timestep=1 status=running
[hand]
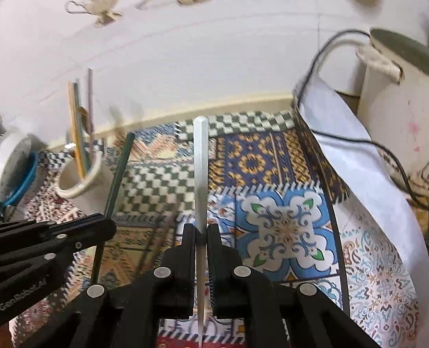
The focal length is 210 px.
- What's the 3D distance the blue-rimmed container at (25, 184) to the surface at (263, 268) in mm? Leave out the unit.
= 516
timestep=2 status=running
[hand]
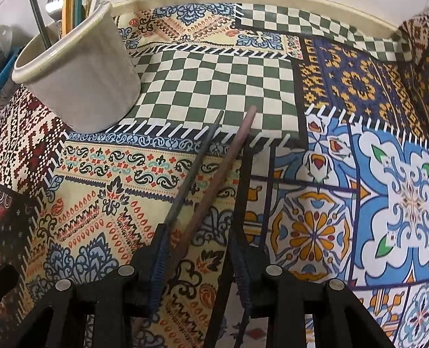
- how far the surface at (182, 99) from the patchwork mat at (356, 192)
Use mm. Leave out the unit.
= 152
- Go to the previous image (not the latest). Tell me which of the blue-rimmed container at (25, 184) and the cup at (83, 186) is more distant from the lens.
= blue-rimmed container
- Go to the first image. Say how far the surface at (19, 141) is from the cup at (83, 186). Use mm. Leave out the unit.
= 285
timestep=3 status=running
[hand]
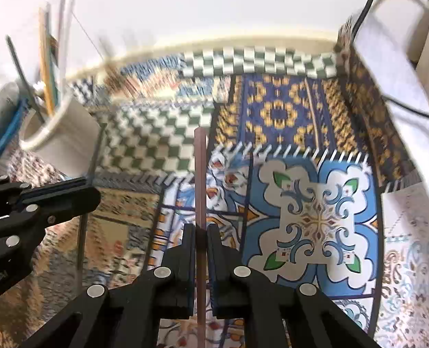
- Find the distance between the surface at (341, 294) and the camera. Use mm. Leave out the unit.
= 131
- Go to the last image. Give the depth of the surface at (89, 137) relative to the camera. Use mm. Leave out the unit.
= 214
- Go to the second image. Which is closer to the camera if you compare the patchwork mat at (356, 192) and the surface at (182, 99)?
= patchwork mat at (356, 192)
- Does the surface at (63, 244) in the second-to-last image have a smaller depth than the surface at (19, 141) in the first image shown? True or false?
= true
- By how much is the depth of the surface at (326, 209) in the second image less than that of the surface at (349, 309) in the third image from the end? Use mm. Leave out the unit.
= 46
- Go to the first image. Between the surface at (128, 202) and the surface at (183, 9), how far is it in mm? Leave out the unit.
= 321
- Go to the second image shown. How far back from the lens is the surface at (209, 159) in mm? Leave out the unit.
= 143
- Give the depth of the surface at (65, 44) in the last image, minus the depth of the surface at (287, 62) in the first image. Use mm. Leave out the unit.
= -168
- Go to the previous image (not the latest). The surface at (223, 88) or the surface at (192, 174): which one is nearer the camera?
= surface at (192, 174)
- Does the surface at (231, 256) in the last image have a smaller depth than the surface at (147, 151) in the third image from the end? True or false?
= true
